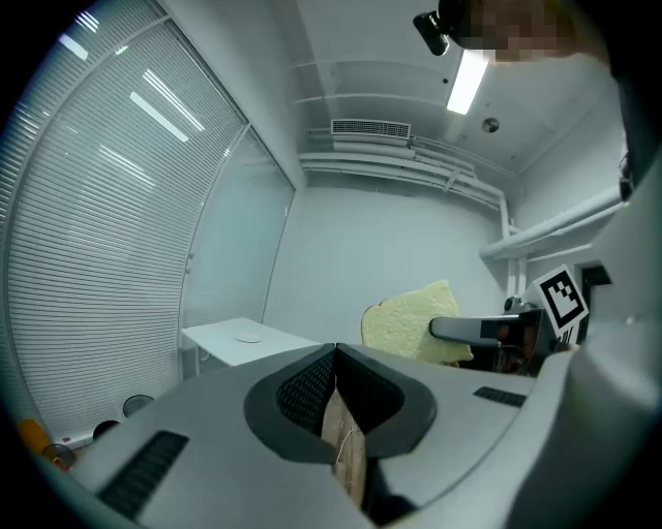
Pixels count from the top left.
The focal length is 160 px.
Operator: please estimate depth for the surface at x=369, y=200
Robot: I'd say 199 cm.
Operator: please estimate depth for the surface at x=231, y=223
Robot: I'd say 113 cm.
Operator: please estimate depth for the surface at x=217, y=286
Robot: I'd say 111 cm.
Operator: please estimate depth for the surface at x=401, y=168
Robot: I'd say 163 cm.
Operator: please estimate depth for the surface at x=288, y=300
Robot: I'd say 189 cm.
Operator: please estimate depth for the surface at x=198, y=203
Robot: I'd say 81 cm.
